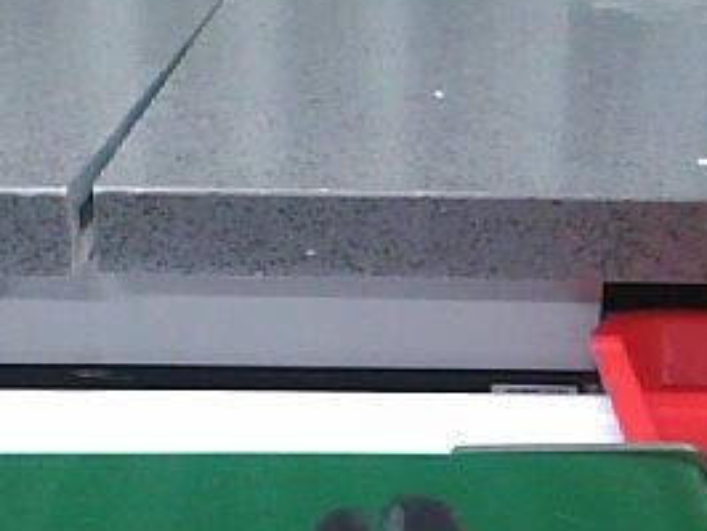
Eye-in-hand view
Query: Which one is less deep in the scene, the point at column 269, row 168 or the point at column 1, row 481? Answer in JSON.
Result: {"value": "point at column 1, row 481"}
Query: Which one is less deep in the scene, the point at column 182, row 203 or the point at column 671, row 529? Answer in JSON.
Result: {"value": "point at column 671, row 529"}
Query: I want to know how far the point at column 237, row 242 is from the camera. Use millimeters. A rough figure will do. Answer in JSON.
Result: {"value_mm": 541}
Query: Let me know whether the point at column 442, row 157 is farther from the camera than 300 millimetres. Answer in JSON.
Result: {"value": true}
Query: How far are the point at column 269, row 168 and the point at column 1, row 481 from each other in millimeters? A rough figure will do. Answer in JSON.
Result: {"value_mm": 224}
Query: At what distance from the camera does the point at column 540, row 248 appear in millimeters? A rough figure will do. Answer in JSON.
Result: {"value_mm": 540}
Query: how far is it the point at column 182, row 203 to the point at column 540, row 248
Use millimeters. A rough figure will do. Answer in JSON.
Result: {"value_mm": 149}
